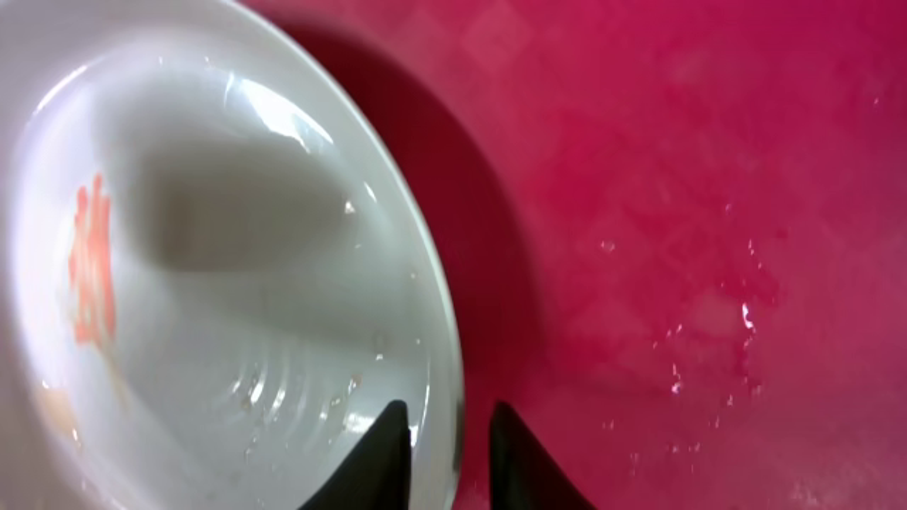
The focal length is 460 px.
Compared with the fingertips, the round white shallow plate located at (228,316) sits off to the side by 6.1 cm left.
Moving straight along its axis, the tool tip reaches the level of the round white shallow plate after 3.5 cm.
